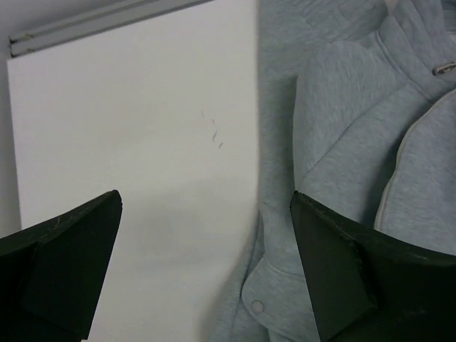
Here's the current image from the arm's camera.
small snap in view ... true
